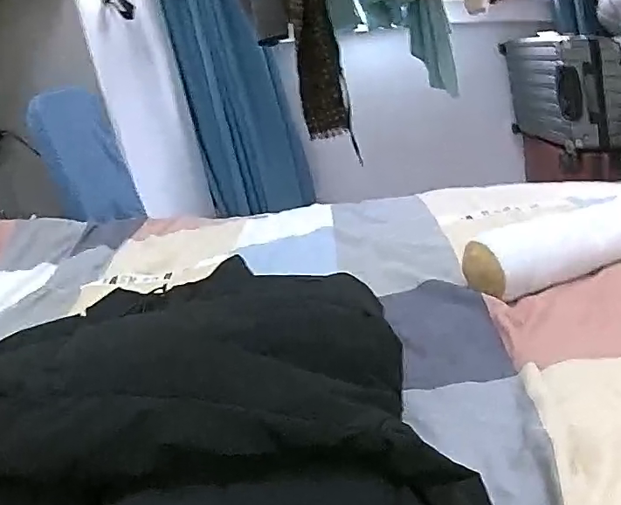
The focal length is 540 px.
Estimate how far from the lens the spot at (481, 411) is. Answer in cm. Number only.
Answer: 40.3
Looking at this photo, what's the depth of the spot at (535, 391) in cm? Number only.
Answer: 40.3
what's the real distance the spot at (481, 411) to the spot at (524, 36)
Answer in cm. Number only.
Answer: 221.1
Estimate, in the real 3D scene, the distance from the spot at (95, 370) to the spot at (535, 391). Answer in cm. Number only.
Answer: 34.5
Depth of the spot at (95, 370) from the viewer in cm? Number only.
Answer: 35.5
